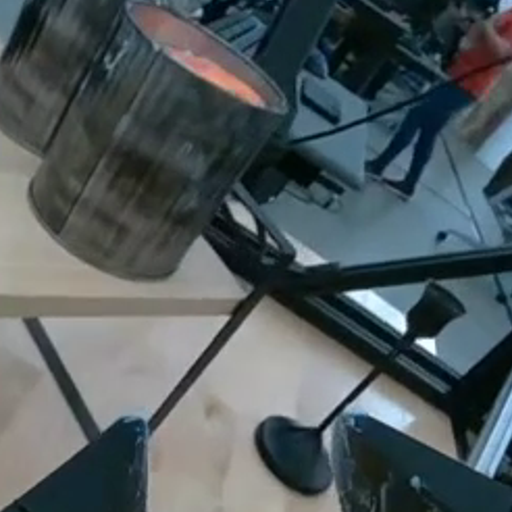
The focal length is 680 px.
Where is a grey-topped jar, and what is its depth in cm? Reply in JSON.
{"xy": [175, 115], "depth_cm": 24.0}
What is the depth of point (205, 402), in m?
0.502
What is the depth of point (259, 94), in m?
0.278
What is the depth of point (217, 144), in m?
0.250
